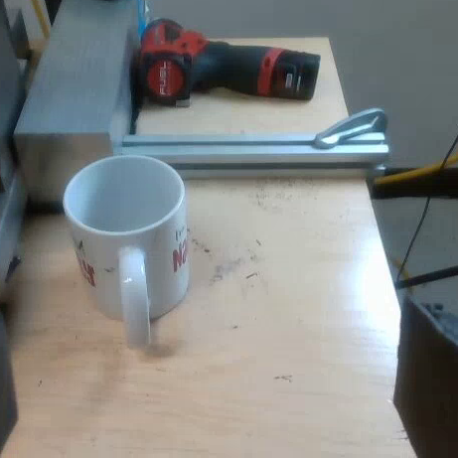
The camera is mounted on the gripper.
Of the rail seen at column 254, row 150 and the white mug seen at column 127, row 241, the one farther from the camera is the rail.
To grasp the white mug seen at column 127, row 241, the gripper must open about 3 inches.
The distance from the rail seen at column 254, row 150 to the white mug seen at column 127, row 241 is 8 inches.
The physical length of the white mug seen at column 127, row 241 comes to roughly 5 inches.
